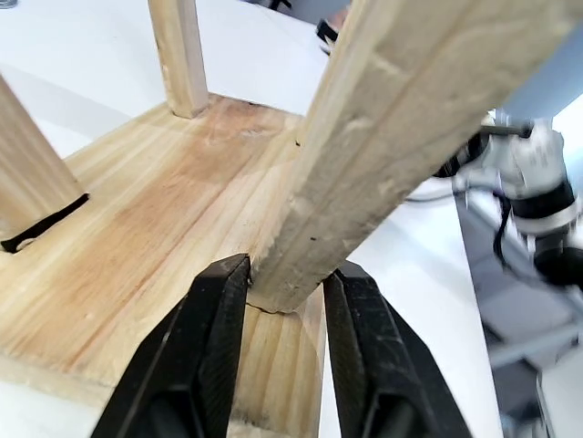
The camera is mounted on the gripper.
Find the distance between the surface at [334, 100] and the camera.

Approximately 2.0 in.

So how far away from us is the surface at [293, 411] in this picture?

Approximately 3.6 in.

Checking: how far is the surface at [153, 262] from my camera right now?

Approximately 4.4 in.

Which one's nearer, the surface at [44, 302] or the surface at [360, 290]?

The surface at [360, 290].

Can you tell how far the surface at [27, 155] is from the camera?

Approximately 4.1 in.

